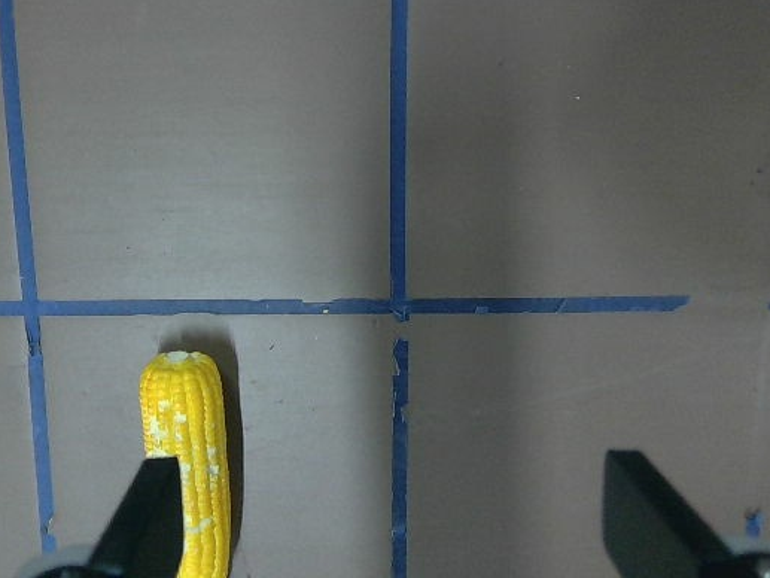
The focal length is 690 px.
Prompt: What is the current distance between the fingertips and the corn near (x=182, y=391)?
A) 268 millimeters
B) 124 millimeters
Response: A

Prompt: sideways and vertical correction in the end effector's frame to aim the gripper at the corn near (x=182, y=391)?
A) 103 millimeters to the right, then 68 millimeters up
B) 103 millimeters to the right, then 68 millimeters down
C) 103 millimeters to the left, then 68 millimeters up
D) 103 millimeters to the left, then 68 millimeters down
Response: D

